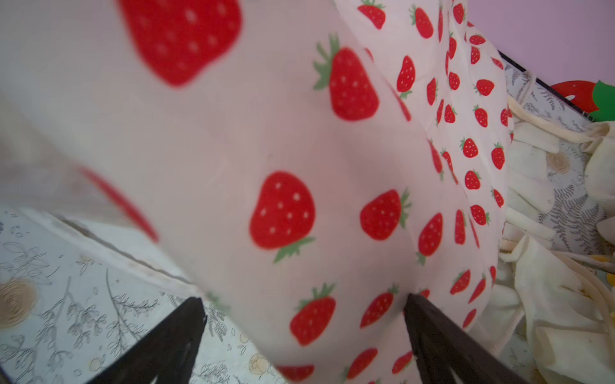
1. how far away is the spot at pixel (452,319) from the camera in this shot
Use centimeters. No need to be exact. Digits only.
13
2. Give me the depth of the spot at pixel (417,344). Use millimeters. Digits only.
89
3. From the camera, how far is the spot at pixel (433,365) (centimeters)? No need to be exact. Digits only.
8
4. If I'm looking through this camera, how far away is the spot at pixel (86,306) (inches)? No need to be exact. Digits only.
8
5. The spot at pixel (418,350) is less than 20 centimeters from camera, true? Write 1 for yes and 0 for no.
1
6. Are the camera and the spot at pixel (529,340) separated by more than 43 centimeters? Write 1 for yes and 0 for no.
0
